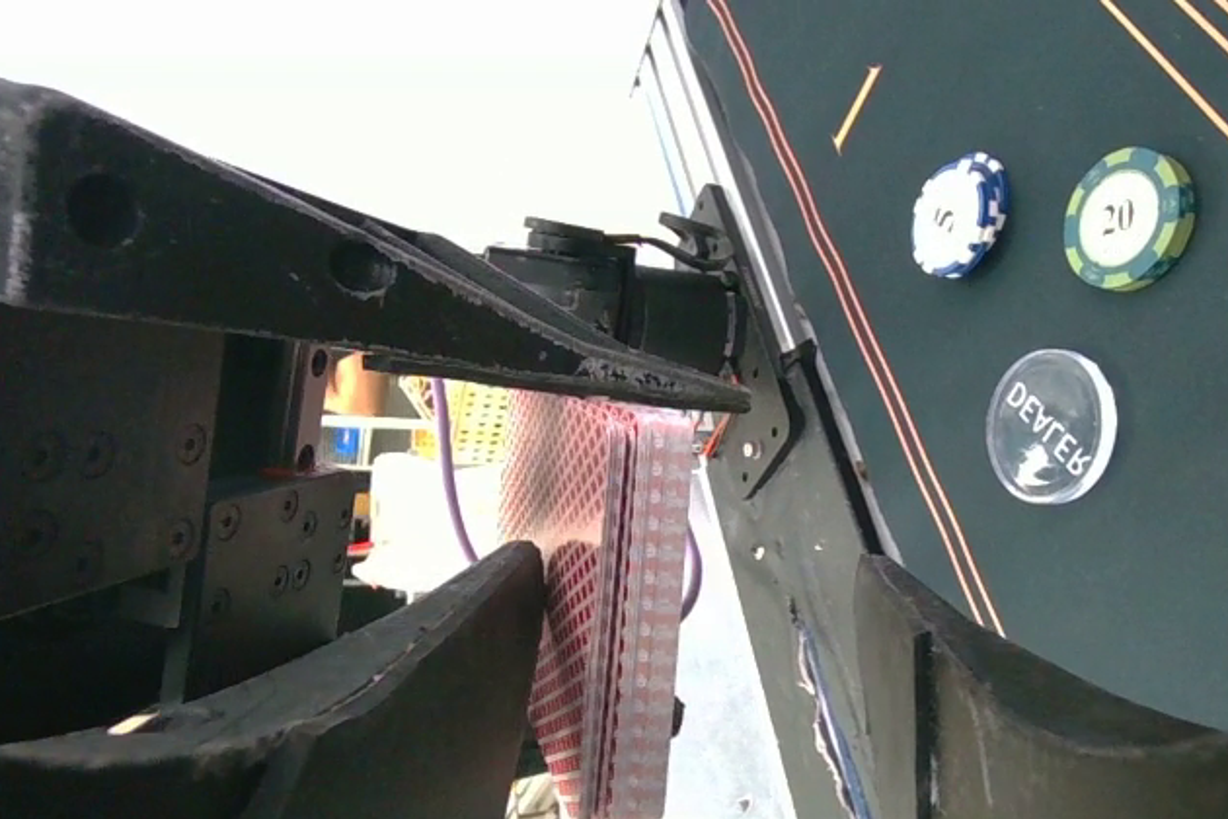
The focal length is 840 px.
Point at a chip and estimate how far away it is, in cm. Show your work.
Position in the image: (1131, 209)
Endpoints: (1106, 289), (1152, 150)
Size in pixels = sqrt((1152 - 1106)^2 + (289 - 150)^2) = 146 px
True size ≈ 4.0 cm
Distance = focal length * true size / size in pixels = 840 * 4.0 / 146 = 23.0 cm
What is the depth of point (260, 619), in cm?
15.2
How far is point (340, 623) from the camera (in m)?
0.182
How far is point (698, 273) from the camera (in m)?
0.463
